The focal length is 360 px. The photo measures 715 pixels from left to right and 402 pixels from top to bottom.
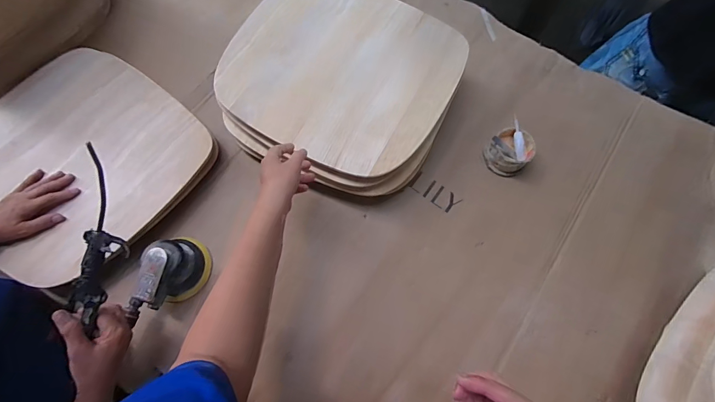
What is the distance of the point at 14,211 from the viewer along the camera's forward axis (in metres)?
0.63

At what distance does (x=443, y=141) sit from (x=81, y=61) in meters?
0.81

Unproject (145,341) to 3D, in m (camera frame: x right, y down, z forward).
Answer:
(-0.375, 0.249, 0.638)

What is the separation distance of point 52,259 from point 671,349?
102.6cm

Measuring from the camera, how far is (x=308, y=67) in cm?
70.6

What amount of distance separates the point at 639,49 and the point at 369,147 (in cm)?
80.1

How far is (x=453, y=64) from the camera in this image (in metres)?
0.73

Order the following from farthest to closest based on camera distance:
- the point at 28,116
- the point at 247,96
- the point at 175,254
1. the point at 28,116
2. the point at 247,96
3. the point at 175,254

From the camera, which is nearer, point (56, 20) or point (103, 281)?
point (103, 281)

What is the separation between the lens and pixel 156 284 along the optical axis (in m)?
0.60

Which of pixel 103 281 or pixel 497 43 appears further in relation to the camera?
pixel 497 43

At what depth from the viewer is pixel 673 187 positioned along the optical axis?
0.79 metres

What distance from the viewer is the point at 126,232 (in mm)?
638

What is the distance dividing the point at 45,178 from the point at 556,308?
38.89 inches

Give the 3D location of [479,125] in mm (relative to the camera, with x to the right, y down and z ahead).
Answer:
(265, -164, 798)

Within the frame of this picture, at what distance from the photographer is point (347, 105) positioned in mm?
689

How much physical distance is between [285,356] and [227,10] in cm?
85.9

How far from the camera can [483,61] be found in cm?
87.4

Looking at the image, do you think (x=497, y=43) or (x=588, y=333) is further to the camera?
(x=497, y=43)

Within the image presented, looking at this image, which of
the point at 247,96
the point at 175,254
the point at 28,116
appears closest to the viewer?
the point at 175,254

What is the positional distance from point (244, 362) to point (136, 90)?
629 mm

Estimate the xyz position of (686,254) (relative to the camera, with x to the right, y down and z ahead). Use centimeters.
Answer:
(63.3, 10.2, 71.5)

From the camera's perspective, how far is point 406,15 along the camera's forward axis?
0.77 metres
